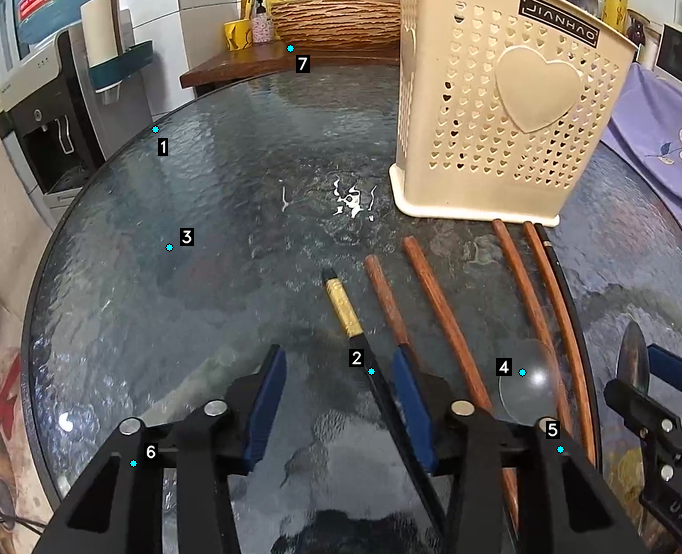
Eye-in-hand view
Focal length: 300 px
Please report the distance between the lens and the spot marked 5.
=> About 5.3 centimeters
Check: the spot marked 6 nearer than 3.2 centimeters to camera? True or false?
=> False
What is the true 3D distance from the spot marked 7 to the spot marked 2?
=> About 80.4 centimeters
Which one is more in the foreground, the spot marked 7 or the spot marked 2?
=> The spot marked 2
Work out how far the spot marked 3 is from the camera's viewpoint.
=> About 17.4 centimeters
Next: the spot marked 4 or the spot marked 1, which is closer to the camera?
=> The spot marked 4
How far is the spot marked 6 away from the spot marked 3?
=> About 15.4 centimeters
